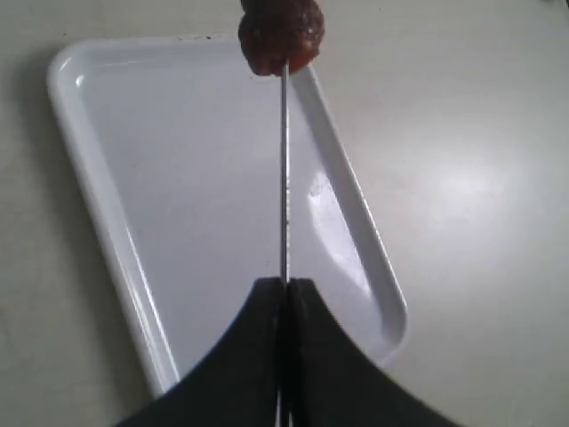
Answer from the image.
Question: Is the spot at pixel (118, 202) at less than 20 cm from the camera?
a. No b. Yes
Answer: a

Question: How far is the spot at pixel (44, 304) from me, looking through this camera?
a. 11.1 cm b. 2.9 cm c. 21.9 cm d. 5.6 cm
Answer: c

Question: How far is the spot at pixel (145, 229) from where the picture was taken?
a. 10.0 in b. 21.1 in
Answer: a

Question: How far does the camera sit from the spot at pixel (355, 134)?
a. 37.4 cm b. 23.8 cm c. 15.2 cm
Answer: a

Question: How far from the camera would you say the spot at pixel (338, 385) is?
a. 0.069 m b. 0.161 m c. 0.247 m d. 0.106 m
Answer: a

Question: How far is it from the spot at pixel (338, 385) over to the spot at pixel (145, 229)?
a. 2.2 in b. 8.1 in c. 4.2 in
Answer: b

